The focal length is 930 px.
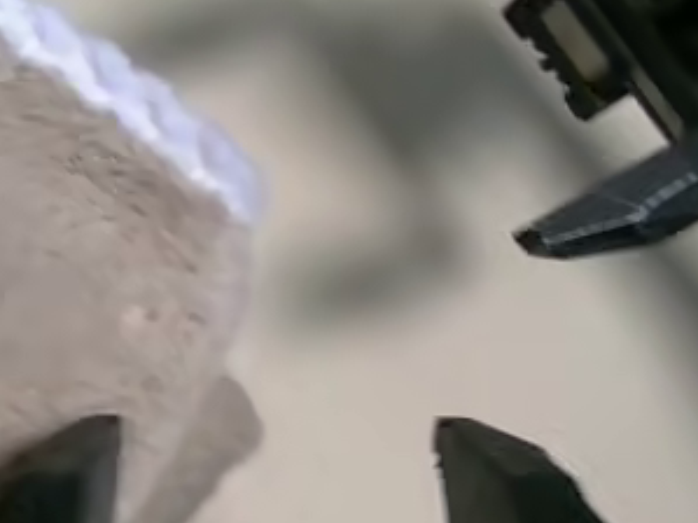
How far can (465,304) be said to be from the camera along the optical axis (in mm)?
269

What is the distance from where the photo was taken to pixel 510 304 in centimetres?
28.3

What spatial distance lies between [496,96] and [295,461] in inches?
7.36

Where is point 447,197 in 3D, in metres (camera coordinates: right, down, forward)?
(0.028, -0.018, 0.292)

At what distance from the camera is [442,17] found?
35.1 cm

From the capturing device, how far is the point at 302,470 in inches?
7.85

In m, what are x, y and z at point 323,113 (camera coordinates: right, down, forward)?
(-0.008, -0.042, 0.274)

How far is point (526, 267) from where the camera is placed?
0.980ft

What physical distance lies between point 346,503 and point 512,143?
16.9 cm

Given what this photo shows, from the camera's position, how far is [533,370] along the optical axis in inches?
10.73

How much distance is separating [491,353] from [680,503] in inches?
3.01

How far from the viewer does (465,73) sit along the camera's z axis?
340 millimetres

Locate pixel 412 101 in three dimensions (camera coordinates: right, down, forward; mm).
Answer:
(19, -50, 309)

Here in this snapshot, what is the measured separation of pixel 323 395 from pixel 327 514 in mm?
29

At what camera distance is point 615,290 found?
325 mm

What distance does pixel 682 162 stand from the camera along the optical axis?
19.8 cm
